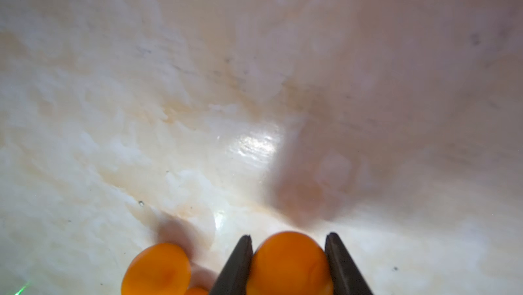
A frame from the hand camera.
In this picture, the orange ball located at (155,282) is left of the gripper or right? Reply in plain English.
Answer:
Relative to my fingers, the orange ball located at (155,282) is on my left.
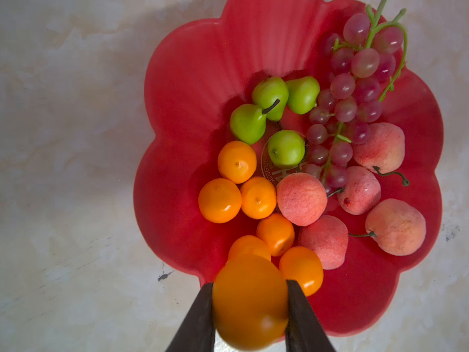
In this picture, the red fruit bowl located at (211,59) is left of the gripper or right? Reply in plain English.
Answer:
Relative to my fingers, the red fruit bowl located at (211,59) is on my left.
